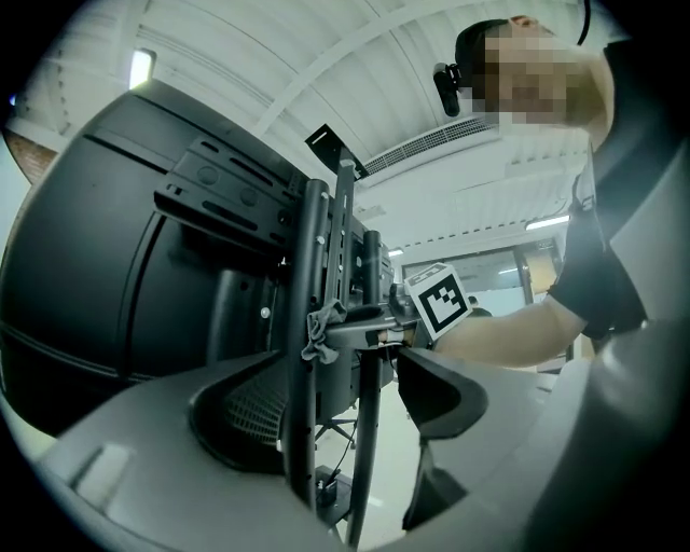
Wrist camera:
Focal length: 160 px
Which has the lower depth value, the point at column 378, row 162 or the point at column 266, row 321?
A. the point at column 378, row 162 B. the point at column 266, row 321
B.
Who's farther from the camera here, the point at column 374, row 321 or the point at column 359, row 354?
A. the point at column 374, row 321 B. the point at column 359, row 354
B.
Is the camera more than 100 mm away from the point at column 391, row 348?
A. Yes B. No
A.
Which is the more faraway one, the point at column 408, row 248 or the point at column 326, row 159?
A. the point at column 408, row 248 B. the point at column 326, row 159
A.
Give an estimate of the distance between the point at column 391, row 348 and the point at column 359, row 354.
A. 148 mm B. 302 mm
B.
